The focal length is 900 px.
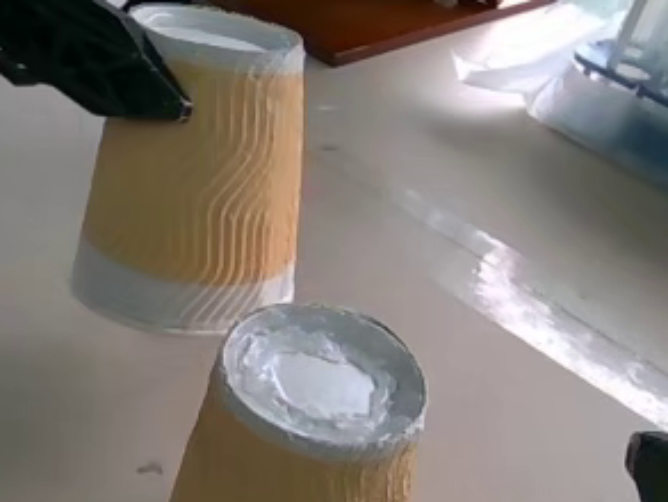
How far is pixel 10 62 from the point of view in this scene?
0.977 ft

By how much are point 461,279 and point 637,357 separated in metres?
0.08

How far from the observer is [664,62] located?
21.96 inches

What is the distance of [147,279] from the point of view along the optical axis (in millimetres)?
302

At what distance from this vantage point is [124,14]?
0.28m

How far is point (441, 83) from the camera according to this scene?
2.068ft

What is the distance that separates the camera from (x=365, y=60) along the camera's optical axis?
24.91 inches

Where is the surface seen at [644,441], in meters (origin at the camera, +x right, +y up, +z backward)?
(0.033, -0.021, -0.100)

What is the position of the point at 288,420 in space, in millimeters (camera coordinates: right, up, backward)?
(-11, -40, -211)

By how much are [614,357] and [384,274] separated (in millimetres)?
107

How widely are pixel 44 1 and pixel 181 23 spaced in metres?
0.04

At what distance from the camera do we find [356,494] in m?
0.22

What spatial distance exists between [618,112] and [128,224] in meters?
0.38

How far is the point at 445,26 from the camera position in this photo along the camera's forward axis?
2.290ft

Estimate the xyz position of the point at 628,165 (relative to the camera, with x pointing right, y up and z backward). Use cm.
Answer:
(17.7, 5.0, -58.2)

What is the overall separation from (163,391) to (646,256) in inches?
11.44

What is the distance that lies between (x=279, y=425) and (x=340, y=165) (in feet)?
1.02

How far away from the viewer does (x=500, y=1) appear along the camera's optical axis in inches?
29.26
